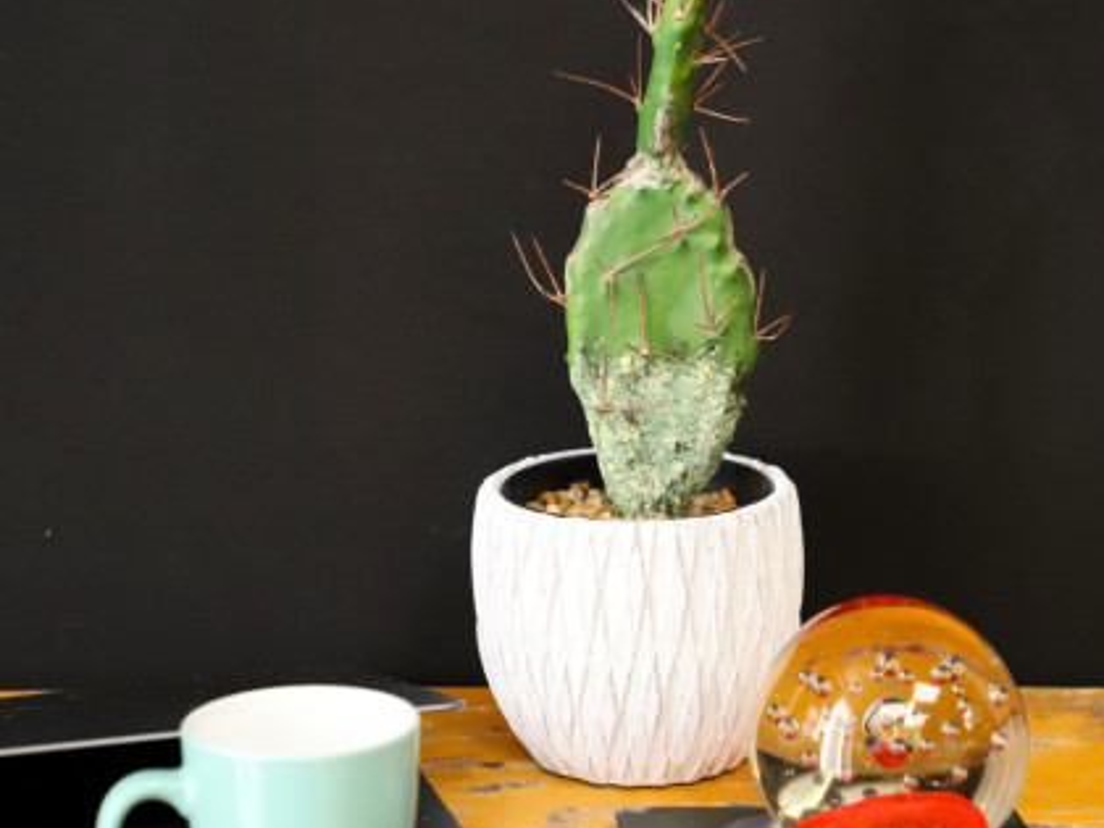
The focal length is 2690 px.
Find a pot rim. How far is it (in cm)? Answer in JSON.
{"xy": [558, 456], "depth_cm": 120.2}
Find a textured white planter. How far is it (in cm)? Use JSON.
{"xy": [634, 624], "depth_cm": 109.6}
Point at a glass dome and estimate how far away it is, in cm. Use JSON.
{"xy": [889, 739], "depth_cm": 102.8}
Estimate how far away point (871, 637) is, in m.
1.036
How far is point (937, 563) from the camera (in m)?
1.280
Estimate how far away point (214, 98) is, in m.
1.222
